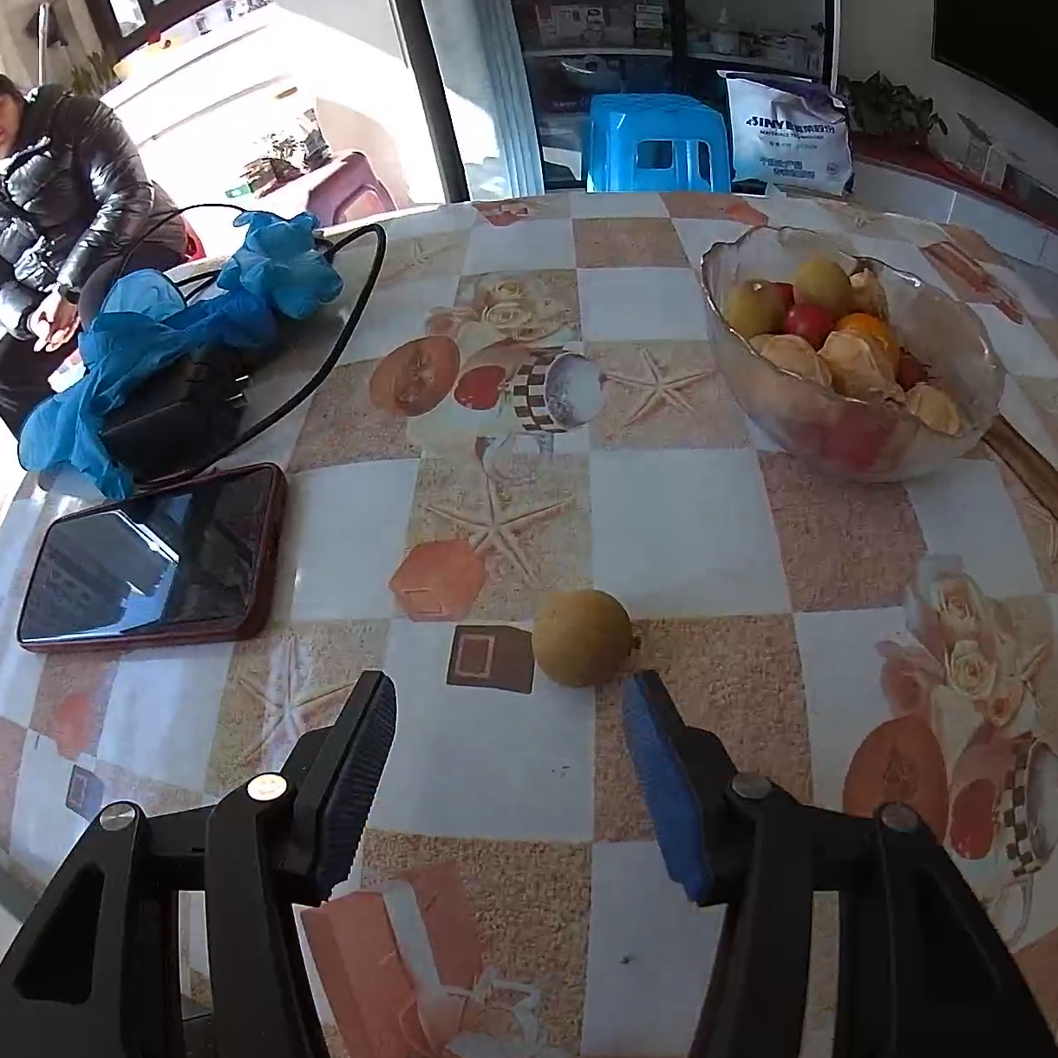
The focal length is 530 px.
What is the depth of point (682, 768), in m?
0.079
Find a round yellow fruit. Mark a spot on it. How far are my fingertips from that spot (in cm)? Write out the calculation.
Where the fingertips would meet: at (506, 689), depth ≈ 13.1 cm
Round yellow fruit: at (580, 640), depth ≈ 13.1 cm
Forward = object depth − fingertip depth = 13.1 − 13.1 = 0.0 cm
Right of the fingertips ≈ 1.9 cm
Down from the fingertips ≈ -1.2 cm
Distance = √(forward² + right² + down²) = √(0.0² + 1.9² + (-1.2)²) = 2.2 cm
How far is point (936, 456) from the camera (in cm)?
13.4
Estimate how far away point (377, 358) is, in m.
0.234
